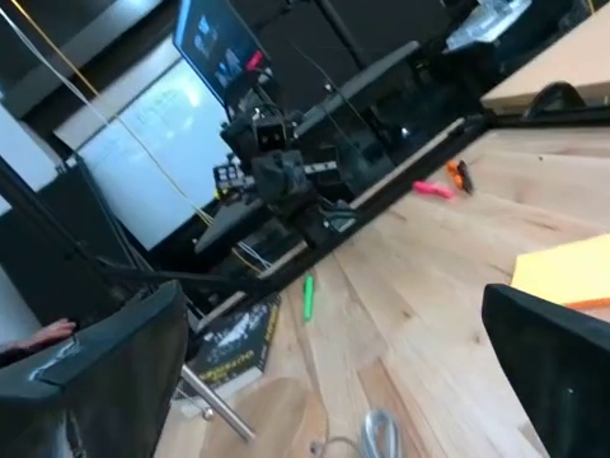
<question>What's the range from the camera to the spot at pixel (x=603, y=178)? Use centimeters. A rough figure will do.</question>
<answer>41 centimeters</answer>
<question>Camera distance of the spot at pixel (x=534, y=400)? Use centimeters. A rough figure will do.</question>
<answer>9 centimeters</answer>
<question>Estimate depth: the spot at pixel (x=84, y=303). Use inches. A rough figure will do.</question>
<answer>102 inches</answer>
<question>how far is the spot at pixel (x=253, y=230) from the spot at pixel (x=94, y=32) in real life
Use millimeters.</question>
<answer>2883 millimeters</answer>
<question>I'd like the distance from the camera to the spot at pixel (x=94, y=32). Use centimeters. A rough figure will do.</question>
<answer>310 centimeters</answer>
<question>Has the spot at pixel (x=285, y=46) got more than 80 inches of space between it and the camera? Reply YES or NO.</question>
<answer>NO</answer>
